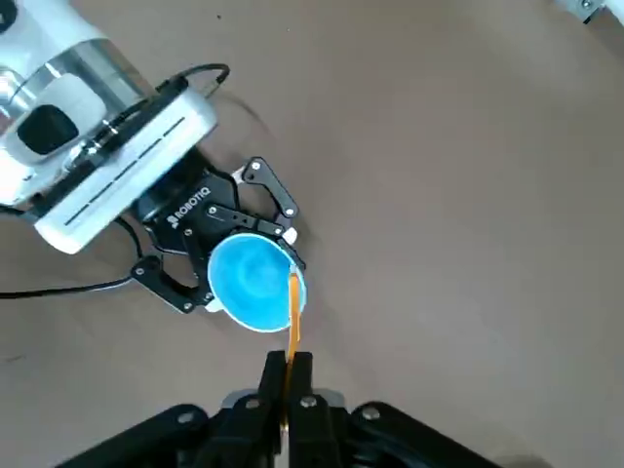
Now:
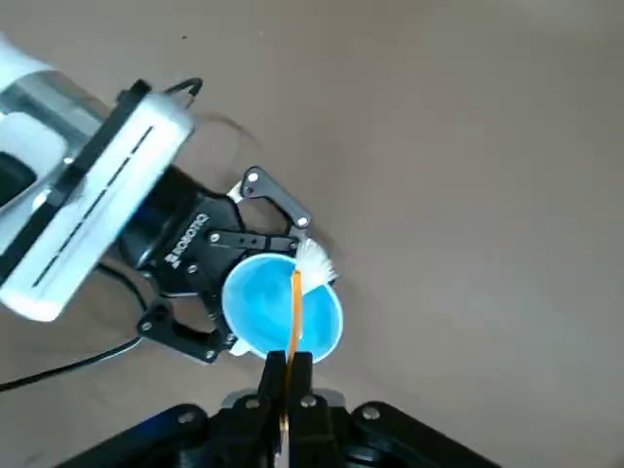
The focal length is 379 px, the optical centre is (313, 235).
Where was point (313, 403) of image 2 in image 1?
on the gripper
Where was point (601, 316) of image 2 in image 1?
[524, 345]
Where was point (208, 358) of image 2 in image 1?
[185, 308]
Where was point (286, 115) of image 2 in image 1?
[297, 112]
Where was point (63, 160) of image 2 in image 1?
[102, 121]
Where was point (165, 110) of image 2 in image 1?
[196, 106]
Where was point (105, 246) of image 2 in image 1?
[126, 205]
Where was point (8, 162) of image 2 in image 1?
[56, 117]
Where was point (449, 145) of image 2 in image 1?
[434, 172]
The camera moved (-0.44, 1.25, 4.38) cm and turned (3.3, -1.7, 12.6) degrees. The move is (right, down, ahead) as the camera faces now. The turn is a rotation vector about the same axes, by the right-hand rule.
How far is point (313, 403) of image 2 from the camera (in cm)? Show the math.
In image 1: it moves with the camera, so can't triangulate
Estimated depth ~ 10.7 cm
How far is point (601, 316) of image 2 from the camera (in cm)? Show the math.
In image 1: (524, 345)
Lens distortion: small
With the camera's turn undone = (524, 345) rotated by (-3.3, 1.7, -12.6) degrees = (564, 319)
Parallax in x = 564 - 601 = -37 px
Pixels from centre = 564 - 313 = 251 px
Depth = (focal length * move right - pixels from centre * move ahead) / parallax = (379 * (-0.44) - 251 * 4.38) / (-37) = (-166.76 - 1099.38) / (-37) = -1266.14 / (-37) = 34.2 cm
